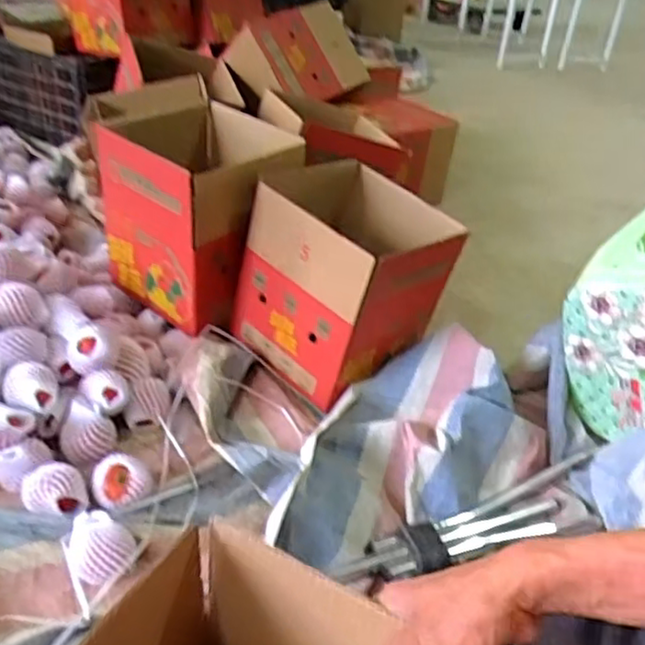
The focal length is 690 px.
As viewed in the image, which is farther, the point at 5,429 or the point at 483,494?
the point at 483,494

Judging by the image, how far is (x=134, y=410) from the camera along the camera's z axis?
1061mm

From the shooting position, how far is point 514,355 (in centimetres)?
149.7

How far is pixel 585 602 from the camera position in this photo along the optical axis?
42.2 centimetres

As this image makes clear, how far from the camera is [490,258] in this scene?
1814 mm

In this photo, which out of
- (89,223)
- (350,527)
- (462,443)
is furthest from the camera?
(89,223)

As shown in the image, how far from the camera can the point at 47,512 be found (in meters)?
0.885

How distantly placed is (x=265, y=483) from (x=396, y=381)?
317 millimetres

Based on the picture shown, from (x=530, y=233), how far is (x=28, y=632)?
1720 mm

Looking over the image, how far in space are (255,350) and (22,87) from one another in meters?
1.397

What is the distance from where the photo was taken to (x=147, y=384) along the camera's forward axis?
109.2 cm

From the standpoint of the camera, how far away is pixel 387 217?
127.6cm

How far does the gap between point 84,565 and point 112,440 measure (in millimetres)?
239

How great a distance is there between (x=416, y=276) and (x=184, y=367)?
0.401 meters

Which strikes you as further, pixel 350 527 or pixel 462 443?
pixel 462 443

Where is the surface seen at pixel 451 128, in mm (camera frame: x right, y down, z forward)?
(375, -564, 2001)

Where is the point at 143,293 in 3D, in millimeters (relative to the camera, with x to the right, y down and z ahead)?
(-327, -53, 1259)

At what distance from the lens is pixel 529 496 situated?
1033 millimetres

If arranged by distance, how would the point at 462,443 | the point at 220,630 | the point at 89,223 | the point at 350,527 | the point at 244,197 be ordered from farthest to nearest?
1. the point at 89,223
2. the point at 244,197
3. the point at 462,443
4. the point at 350,527
5. the point at 220,630

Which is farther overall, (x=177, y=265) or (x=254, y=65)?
(x=254, y=65)

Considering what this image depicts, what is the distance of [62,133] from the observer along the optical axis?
210.3 centimetres

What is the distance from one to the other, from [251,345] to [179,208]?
0.280 m

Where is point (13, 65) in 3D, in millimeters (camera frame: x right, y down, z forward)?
(-931, -773, 2074)
